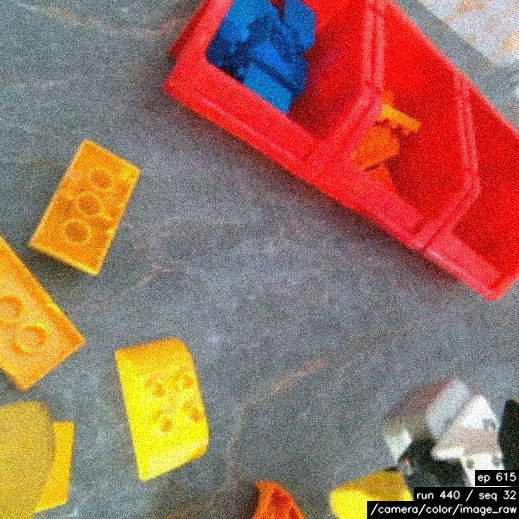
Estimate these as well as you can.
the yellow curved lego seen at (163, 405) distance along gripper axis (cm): 9
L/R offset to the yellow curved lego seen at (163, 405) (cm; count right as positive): -5
